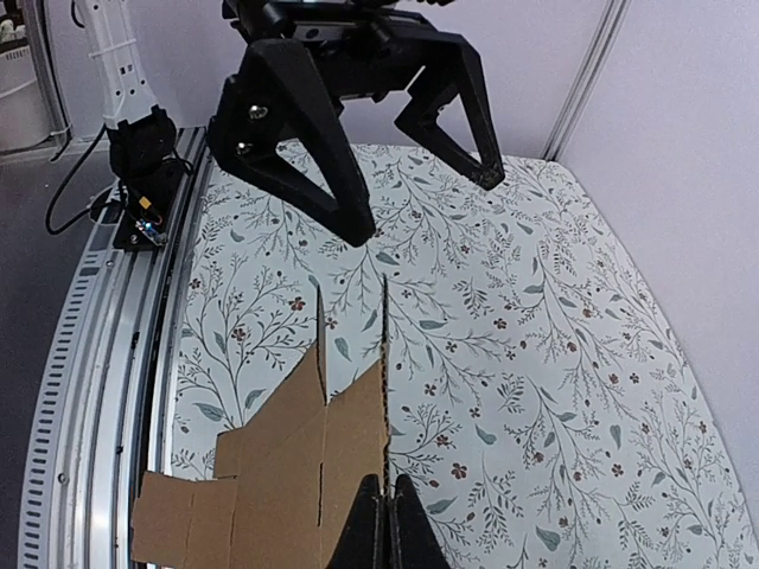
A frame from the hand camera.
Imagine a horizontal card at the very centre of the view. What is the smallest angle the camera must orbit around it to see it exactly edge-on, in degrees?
50
